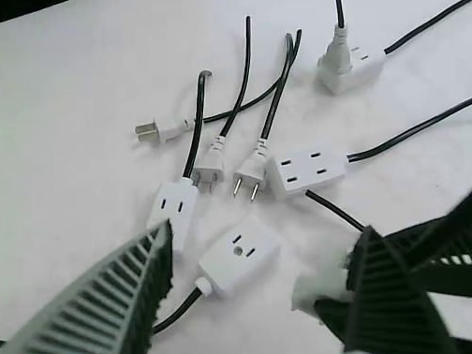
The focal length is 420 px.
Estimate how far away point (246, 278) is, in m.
0.261
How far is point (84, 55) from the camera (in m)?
0.398
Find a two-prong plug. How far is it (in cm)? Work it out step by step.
Pixel: (249, 176)
Opposite edges: (239, 169), (264, 170)
Size in the image = sqrt((264 - 239)**2 + (170 - 169)**2) = 25 px
True size ~ 1.8 cm
Distance = focal length * true size / size in the image = 420 * 1.8 / 25 = 30.2 cm
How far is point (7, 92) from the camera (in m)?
0.387
